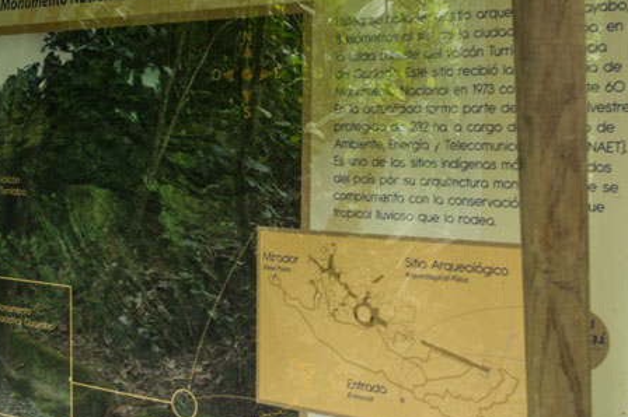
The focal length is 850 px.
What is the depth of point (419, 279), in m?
1.535
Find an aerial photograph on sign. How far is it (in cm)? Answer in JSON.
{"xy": [108, 237], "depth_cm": 186.8}
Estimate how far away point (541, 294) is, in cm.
119.0
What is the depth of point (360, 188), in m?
1.580
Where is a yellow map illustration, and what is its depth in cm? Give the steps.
Location: (394, 330)
Endpoints: (257, 297), (523, 364)
Size in pixels = √((523 - 257)² + (364 - 297)²) = 274 px
Real size ≈ 50.7 cm
Distance = focal length × real size / size in pixels = 850 × 50.7 / 274 = 157.3 cm
